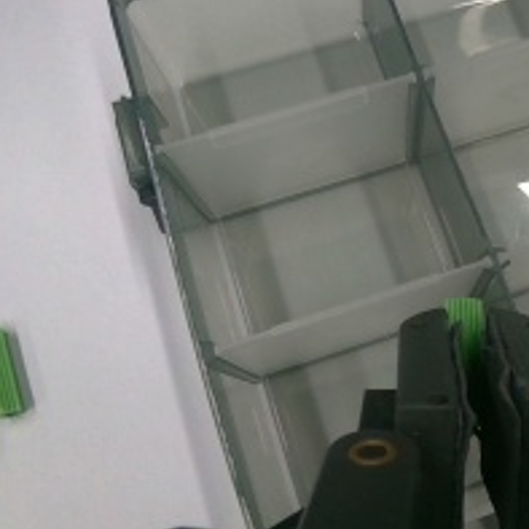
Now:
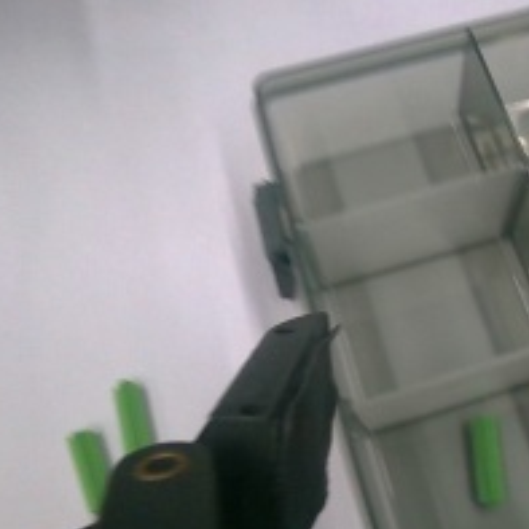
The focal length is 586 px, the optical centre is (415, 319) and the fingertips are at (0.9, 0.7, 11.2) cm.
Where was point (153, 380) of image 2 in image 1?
[23, 326]
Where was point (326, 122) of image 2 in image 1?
[215, 31]
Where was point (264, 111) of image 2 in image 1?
[120, 12]
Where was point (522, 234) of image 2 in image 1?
[426, 156]
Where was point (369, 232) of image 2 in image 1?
[247, 155]
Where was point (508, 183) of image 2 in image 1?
[403, 98]
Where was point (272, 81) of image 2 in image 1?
out of view
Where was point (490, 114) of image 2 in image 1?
[385, 18]
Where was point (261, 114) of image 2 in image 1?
[117, 15]
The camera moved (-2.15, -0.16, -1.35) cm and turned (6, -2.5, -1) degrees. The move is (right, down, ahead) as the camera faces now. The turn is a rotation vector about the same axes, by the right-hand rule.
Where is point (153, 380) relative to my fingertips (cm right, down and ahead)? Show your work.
In image 1: (23, 326)
Lens distortion: small
With the camera's turn undone = (23, 326) rotated by (-6, 2.5, 1) degrees = (56, 380)
Shift in x = 56 - 153 = -97 px
Pixels from centre = 56 - 415 = -359 px
Depth = (focal length · move right - pixels from centre · move ahead) / shift = (586 · (-2.15) - (-359) · (-1.35)) / (-97) = (-1259.9 - 484.65) / (-97) = -1744.55 / (-97) = 18.0 cm
Right of the camera = (x - centre x) · depth / focal length = (153 - 415) · 18.0 / 586 = -8.0 cm
Down from the camera = (y - centre y) · depth / focal length = (380 - 319) · 18.0 / 586 = 1.9 cm
Offset = (right, down, depth) - fingertips = (-8.0, 1.9, 18.0) - (0.9, 0.7, 11.2) = (-8.9, 1.2, 6.8) cm
Between the fingers? no
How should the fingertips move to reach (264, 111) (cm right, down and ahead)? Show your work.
In image 1: (120, 12)
Lens distortion: small
With the camera's turn undone = (120, 12) rotated by (-6, 2.5, 1) degrees = (169, 87)
Shift in x = 169 - 264 = -95 px
Pixels from centre = 169 - 415 = -246 px
Depth = (focal length · move right - pixels from centre · move ahead) / shift = (586 · (-2.15) - (-246) · (-1.35)) / (-95) = (-1259.9 - 332.1) / (-95) = -1592 / (-95) = 16.8 cm
Right of the camera = (x - centre x) · depth / focal length = (264 - 415) · 16.8 / 586 = -4.3 cm
Down from the camera = (y - centre y) · depth / focal length = (111 - 319) · 16.8 / 586 = -6.0 cm
Offset = (right, down, depth) - fingertips = (-4.3, -6.0, 16.8) - (0.9, 0.7, 11.2) = (-5.2, -6.7, 5.6) cm
Between the fingers? no
